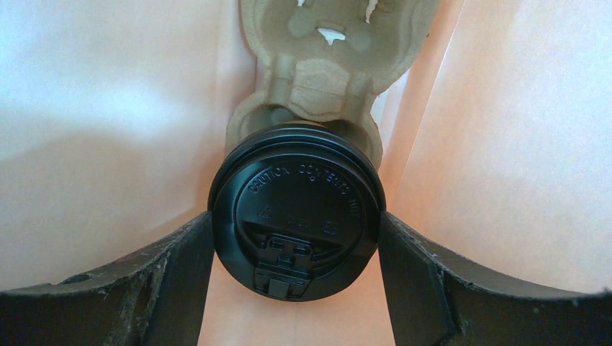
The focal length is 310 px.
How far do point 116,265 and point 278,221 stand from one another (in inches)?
2.72

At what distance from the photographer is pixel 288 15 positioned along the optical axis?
0.170m

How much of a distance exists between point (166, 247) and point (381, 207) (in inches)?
3.45

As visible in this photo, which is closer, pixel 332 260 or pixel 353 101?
pixel 332 260

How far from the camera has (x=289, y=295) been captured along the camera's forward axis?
0.153m

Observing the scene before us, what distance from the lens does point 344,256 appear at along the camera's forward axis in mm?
145

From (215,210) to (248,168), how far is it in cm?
2.6

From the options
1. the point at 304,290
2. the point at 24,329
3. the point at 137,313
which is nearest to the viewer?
the point at 24,329

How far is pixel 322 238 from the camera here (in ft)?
0.467

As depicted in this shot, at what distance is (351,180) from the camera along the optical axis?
13.0 cm

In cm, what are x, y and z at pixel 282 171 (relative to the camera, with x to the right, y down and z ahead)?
(-1.0, -0.1, 13.1)

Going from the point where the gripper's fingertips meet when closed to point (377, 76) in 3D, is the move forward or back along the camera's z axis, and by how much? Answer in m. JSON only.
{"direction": "forward", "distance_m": 0.025}

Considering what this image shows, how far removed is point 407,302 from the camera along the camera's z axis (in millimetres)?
106

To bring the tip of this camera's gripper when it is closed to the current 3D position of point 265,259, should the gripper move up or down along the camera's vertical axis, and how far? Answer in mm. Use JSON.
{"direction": "down", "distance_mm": 19}

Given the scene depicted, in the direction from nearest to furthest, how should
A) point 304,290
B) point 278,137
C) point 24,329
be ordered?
point 24,329, point 278,137, point 304,290

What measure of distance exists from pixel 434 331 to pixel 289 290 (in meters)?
0.081

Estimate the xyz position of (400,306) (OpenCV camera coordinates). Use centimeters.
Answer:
(3.4, 4.8, 11.2)

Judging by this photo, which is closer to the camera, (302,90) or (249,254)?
(249,254)

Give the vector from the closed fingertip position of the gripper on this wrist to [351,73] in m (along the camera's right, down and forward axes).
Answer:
(0.030, -0.077, 0.026)

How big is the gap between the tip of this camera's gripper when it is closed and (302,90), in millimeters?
76

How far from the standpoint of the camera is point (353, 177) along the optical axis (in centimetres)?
12.9

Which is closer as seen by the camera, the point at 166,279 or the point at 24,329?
the point at 24,329

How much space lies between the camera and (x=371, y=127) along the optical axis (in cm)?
18.8

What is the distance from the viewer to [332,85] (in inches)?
7.01

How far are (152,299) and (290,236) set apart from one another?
70mm

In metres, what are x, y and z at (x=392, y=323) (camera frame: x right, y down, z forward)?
(0.034, 0.058, 0.122)

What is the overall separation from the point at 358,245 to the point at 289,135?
59mm
